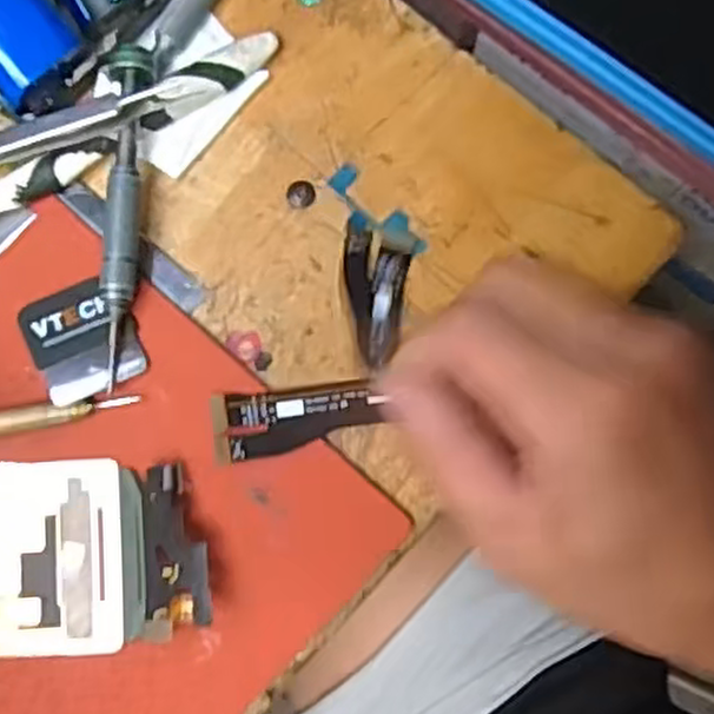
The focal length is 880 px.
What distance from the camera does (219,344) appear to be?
1.090ft

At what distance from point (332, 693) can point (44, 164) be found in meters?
0.335

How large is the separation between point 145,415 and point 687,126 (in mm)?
237

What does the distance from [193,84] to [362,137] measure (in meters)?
0.067

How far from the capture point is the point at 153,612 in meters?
0.301

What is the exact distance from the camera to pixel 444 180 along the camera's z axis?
351 millimetres

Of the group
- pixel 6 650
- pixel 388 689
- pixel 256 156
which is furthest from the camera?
pixel 388 689

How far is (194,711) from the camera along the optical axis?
0.302 metres

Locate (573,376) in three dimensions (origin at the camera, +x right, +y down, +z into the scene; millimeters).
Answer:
(54, 6, 236)

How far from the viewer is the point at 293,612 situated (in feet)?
1.020

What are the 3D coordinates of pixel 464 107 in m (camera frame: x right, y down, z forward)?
(0.040, -0.095, 0.357)

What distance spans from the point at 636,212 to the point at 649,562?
5.83 inches

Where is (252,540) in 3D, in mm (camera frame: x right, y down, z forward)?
(-38, 67, 314)

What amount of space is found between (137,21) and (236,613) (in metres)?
0.224

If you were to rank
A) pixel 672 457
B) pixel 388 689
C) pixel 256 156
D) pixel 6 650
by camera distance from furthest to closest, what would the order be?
pixel 388 689 > pixel 256 156 > pixel 6 650 > pixel 672 457

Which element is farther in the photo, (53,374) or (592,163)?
(592,163)

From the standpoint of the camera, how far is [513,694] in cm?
45.5

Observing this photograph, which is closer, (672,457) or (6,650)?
(672,457)

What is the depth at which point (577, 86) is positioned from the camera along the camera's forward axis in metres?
0.393

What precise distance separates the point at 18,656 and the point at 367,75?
25.7cm

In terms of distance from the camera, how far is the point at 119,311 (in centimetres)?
32.0

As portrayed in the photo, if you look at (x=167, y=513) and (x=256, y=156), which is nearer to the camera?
(x=167, y=513)

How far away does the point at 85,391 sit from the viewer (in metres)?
0.319
